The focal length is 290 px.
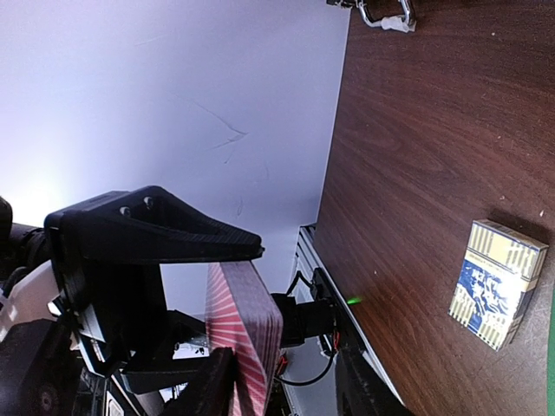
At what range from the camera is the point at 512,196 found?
183 mm

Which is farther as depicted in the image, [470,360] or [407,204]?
[407,204]

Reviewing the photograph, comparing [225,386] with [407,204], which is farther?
[407,204]

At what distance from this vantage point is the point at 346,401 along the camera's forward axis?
0.074 m

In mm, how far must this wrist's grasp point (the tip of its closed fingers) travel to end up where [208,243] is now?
57

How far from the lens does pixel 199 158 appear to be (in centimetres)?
51.8

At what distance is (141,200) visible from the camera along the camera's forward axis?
0.142 meters

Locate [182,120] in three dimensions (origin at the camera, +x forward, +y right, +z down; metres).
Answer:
(0.474, -0.171, -0.148)

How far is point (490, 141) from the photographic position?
7.89 inches

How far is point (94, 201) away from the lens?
0.437ft

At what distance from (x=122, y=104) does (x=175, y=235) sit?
0.428 metres

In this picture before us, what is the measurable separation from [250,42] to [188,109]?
15.3cm

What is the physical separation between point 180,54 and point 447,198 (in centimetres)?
43.3

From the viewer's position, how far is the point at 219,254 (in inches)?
4.69

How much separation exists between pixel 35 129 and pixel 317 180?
1.879ft

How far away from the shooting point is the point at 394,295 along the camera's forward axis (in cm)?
34.0

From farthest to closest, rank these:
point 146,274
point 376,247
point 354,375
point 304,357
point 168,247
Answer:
point 304,357 > point 376,247 > point 146,274 > point 168,247 > point 354,375

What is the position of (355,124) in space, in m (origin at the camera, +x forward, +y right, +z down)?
(0.416, 0.108, -0.121)

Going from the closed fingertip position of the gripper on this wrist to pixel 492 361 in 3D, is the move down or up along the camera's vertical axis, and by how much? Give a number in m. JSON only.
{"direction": "down", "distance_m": 0.084}

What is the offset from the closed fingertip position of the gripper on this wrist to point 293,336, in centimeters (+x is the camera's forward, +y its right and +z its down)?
(33.6, 1.7, 14.9)

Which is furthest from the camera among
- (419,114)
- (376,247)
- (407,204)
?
(376,247)

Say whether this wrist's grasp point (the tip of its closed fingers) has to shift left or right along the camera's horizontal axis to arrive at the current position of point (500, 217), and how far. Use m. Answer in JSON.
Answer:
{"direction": "right", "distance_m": 0.178}

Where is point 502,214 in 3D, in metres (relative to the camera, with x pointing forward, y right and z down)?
(0.193, 0.180, 0.007)

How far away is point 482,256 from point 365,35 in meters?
0.333

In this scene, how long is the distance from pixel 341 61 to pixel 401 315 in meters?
0.414

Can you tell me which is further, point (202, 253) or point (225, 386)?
point (202, 253)

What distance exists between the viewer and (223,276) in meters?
0.112
